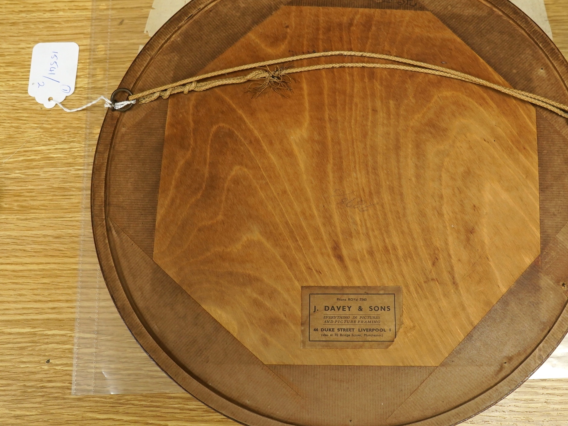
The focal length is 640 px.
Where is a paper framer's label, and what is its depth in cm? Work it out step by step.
Location: (352, 317)
Edge pixels: (308, 317), (396, 317)
Apparent span = 396 - 308 = 88 px
Actual span ~ 5.3 cm
Distance from the camera = focal length * actual span / apparent span = 640 * 5.3 / 88 = 38.5 cm
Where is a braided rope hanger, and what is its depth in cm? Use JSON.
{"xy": [283, 84], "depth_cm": 41.4}
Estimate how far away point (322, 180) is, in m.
0.402
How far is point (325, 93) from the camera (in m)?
0.412
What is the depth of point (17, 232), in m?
0.461
